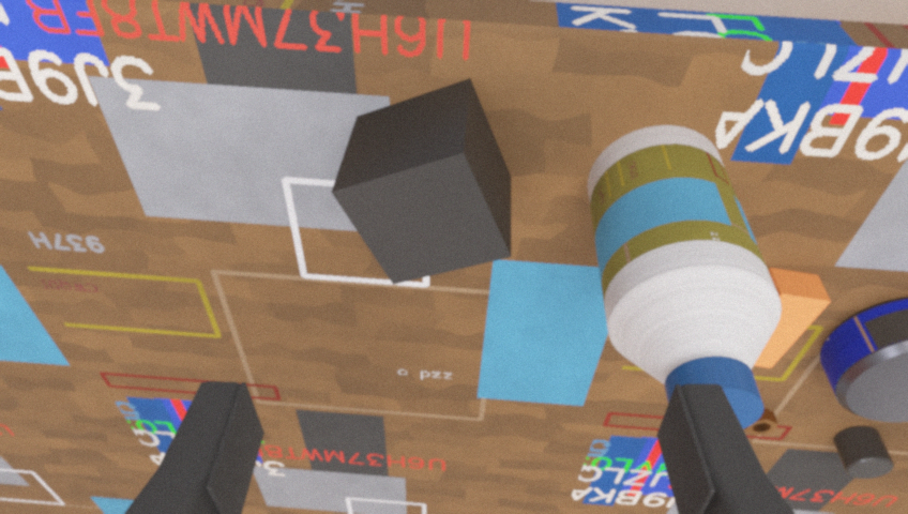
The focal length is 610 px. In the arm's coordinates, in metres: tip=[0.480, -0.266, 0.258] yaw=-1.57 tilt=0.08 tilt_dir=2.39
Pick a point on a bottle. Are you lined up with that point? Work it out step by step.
Bottle: at (681, 265)
Spot straight below the gripper: (483, 58)
Offset right in the picture ≈ 0.075 m
Offset up in the picture ≈ -0.032 m
Picture right, in the arm's axes = (cos(yaw), sin(yaw)) = (cos(-1.57), sin(-1.57)) = (0.001, -1.000)
Picture up, in the arm's axes = (-sin(yaw), cos(yaw)) = (1.000, 0.001)
Move = offset right × picture right + offset up × picture up = 0.075 × (0.001, -1.000) + (-0.032) × (1.000, 0.001) = (-0.032, -0.075) m
Target = tip + move = (0.480, -0.266) + (-0.032, -0.075) = (0.448, -0.341) m
Distance to move = √((-0.032)² + (-0.075)²) = 0.082 m
Lined up (within 0.02 m)? 0.082 ≥ 0.02, so no
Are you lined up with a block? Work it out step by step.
Block: at (796, 311)
Spot straight below the gripper: (483, 58)
Offset right in the picture ≈ 0.173 m
Offset up in the picture ≈ -0.130 m
Picture right, in the arm's axes = (cos(yaw), sin(yaw)) = (cos(-1.57), sin(-1.57)) = (0.001, -1.000)
Picture up, in the arm's axes = (-sin(yaw), cos(yaw)) = (1.000, 0.001)
Move = offset right × picture right + offset up × picture up = 0.173 × (0.001, -1.000) + (-0.130) × (1.000, 0.001) = (-0.130, -0.173) m
Target = tip + move = (0.480, -0.266) + (-0.130, -0.173) = (0.350, -0.439) m
Distance to move = √((-0.130)² + (-0.173)²) = 0.216 m
Lined up (within 0.02 m)? 0.216 ≥ 0.02, so no
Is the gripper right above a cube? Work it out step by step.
Cube: at (427, 184)
Spot straight below the gripper: (483, 58)
Offset right in the picture ≈ -0.020 m
Offset up in the picture ≈ -0.025 m
Picture right, in the arm's axes = (cos(yaw), sin(yaw)) = (cos(-1.57), sin(-1.57)) = (0.001, -1.000)
Picture up, in the arm's axes = (-sin(yaw), cos(yaw)) = (1.000, 0.001)
Move = offset right × picture right + offset up × picture up = -0.020 × (0.001, -1.000) + (-0.025) × (1.000, 0.001) = (-0.025, 0.020) m
Target = tip + move = (0.480, -0.266) + (-0.025, 0.020) = (0.455, -0.246) m
Distance to move = √((-0.025)² + 0.020²) = 0.032 m
Lined up (within 0.02 m)? 0.032 ≥ 0.02, so no
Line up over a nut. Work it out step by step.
Nut: at (763, 423)
Spot straight below the gripper: (483, 58)
Offset right in the picture ≈ 0.209 m
Offset up in the picture ≈ -0.272 m
Picture right, in the arm's axes = (cos(yaw), sin(yaw)) = (cos(-1.57), sin(-1.57)) = (0.001, -1.000)
Picture up, in the arm's axes = (-sin(yaw), cos(yaw)) = (1.000, 0.001)
Move = offset right × picture right + offset up × picture up = 0.209 × (0.001, -1.000) + (-0.272) × (1.000, 0.001) = (-0.272, -0.209) m
Target = tip + move = (0.480, -0.266) + (-0.272, -0.209) = (0.208, -0.475) m
Distance to move = √((-0.272)² + (-0.209)²) = 0.343 m
Lined up before the move (within 0.02 m)? 0.343 ≥ 0.02, so no
